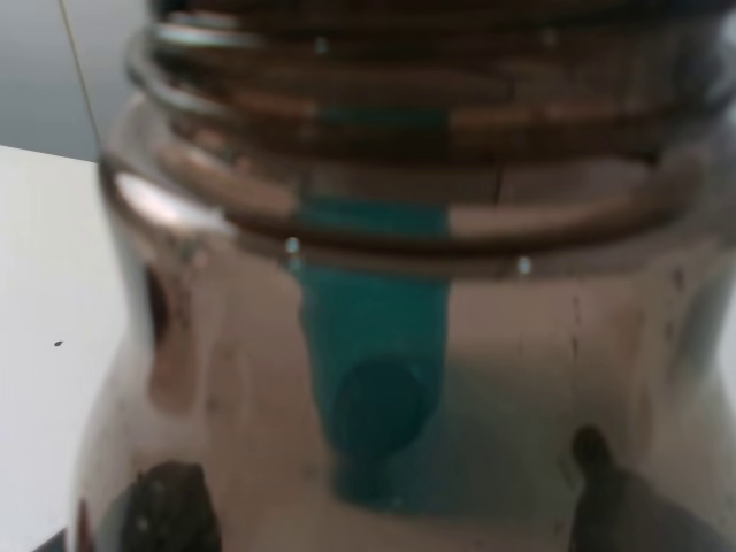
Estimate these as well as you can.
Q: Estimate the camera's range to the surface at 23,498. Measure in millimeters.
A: Depth: 268 millimeters.
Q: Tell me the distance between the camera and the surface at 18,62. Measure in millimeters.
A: Somewhere near 604 millimeters.
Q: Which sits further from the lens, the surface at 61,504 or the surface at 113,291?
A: Farther: the surface at 113,291
